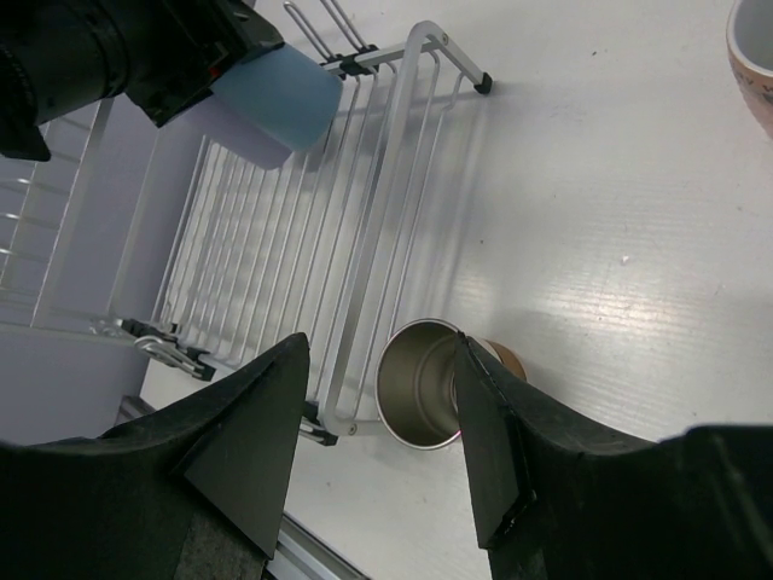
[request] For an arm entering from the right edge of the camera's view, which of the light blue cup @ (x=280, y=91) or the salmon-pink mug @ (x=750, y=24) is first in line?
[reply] the salmon-pink mug
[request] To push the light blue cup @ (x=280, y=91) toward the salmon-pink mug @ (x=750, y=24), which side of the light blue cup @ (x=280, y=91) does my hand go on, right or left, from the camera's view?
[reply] left
